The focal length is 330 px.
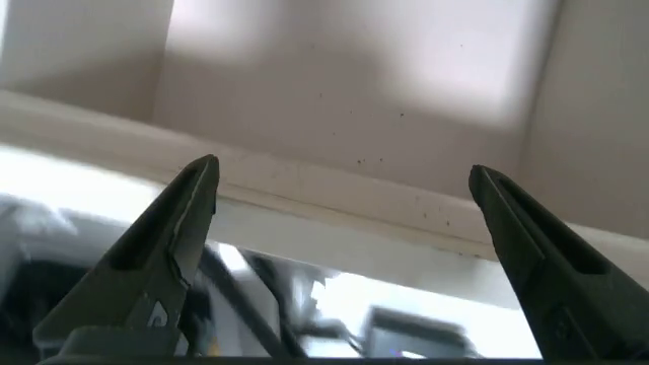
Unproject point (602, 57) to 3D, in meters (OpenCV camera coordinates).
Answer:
(0.191, -0.085, 0.224)

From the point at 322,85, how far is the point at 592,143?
198 mm

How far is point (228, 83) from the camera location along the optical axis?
28.1 centimetres

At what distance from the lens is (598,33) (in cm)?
23.2

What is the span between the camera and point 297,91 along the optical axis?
0.930ft

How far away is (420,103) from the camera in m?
0.28

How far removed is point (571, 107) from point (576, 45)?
1.98 inches

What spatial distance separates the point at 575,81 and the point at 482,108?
65 mm

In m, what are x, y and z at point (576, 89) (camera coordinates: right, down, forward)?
(0.185, -0.067, 0.240)

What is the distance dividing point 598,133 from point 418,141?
0.399 ft

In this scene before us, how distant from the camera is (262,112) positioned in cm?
28.6

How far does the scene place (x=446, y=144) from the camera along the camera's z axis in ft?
0.93

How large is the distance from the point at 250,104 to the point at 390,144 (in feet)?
0.41

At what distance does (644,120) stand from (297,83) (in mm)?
231

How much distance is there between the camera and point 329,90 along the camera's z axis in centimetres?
28.3

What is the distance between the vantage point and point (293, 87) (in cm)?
28.3

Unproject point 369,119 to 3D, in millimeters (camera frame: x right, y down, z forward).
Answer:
(40, -54, 285)

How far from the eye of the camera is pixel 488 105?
0.28 metres
